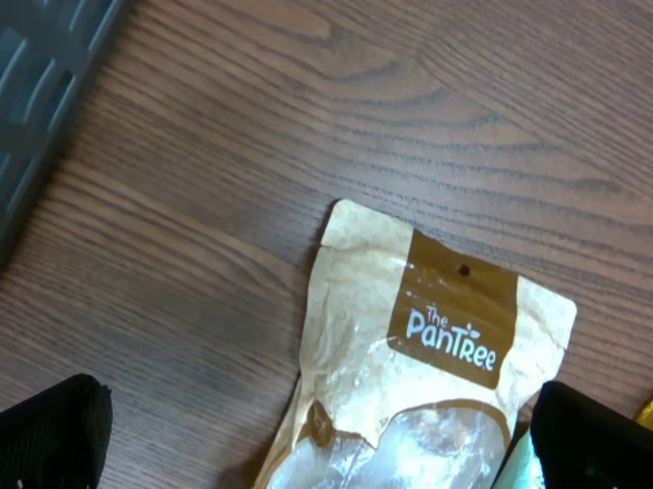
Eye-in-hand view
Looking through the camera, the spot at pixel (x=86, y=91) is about 211 mm away.
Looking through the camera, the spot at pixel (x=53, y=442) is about 78 mm away.
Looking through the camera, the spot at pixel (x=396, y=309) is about 214 mm away.
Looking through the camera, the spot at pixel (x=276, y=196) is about 232 mm away.
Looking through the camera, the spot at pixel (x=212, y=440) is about 239 mm away.
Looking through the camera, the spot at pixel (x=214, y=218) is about 229 mm away.
